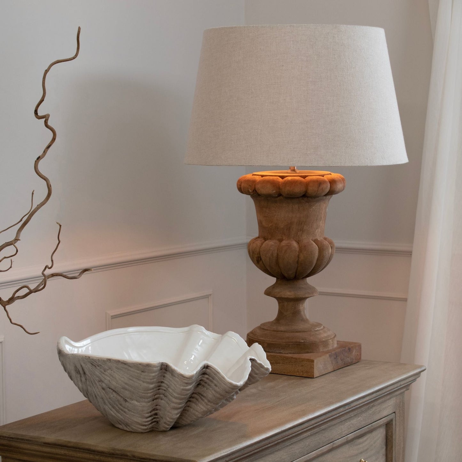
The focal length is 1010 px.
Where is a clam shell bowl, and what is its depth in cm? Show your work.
Pixel: (161, 373)
Opposite edges: (69, 375), (270, 369)
Apparent size = √((270 − 69)² + (375 − 369)²) = 201 px
Actual size ≈ 34.7 cm
Depth = focal length × actual size / apparent size = 1010 × 34.7 / 201 = 174.4 cm
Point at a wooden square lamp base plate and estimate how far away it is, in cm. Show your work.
Pixel: (316, 361)
Opposite edges: (271, 367), (360, 353)
Apparent size = √((360 − 271)² + (367 − 353)²) = 90 px
Actual size ≈ 18.7 cm
Depth = focal length × actual size / apparent size = 1010 × 18.7 / 90 = 209.9 cm
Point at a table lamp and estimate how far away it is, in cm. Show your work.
Pixel: (295, 129)
Opposite edges: (293, 24), (298, 373)
Apparent size = √((298 − 293)² + (373 − 24)²) = 349 px
Actual size ≈ 70.4 cm
Depth = focal length × actual size / apparent size = 1010 × 70.4 / 349 = 203.7 cm
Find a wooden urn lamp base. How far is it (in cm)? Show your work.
Pixel: (292, 266)
Opposite edges: (287, 170), (305, 375)
Apparent size = √((305 − 287)² + (375 − 170)²) = 206 px
Actual size ≈ 43.7 cm
Depth = focal length × actual size / apparent size = 1010 × 43.7 / 206 = 214.3 cm
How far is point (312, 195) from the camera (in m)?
2.113
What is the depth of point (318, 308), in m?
2.783
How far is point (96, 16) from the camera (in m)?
2.332
